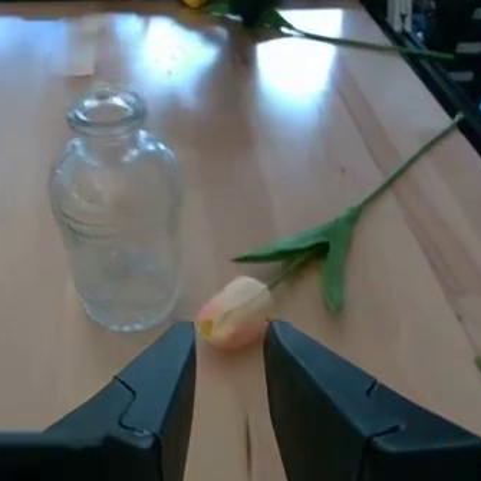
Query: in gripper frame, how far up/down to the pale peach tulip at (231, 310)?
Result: down by 5.6 cm
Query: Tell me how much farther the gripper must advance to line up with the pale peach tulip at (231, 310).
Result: 13.6 cm
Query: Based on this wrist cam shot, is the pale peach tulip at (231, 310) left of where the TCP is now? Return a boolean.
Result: false
